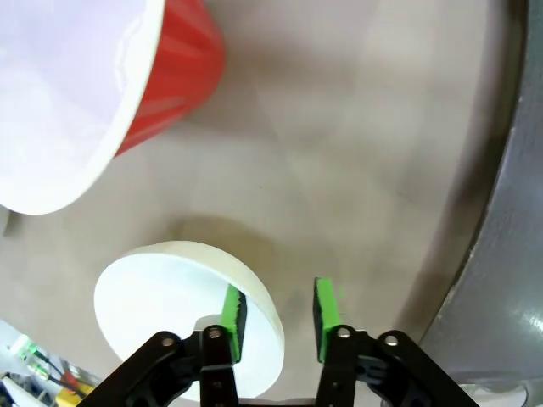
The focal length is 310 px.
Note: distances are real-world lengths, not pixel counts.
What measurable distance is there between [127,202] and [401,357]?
0.171 meters

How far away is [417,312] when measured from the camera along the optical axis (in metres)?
0.182

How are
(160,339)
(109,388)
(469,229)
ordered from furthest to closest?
(469,229), (160,339), (109,388)

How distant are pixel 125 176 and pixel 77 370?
60.3cm

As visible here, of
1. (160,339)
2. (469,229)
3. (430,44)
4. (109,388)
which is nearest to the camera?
(109,388)

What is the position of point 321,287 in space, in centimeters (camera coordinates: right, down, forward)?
(2.1, 3.6, 13.8)

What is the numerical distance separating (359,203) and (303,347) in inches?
4.36

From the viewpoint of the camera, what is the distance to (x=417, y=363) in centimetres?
8.6

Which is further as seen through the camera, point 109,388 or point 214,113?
point 214,113

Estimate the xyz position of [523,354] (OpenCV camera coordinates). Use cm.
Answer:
(21.9, 12.7, 18.6)

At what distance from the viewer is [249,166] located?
0.532 feet

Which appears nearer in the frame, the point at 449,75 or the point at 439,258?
the point at 449,75

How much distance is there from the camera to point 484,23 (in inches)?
4.59

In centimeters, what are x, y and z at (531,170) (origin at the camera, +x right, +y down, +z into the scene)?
(15.4, -2.4, 13.8)

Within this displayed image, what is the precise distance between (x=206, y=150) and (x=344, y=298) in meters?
0.120

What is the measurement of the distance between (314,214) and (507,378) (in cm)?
25.3

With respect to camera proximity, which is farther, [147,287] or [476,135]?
[147,287]

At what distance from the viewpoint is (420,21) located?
0.405 ft

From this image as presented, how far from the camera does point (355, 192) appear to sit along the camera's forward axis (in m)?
0.160

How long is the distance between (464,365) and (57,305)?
1.186 ft

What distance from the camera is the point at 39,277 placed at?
22.0 cm

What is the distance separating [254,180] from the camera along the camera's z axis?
16.4cm

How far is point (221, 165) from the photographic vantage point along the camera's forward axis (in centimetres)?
16.4
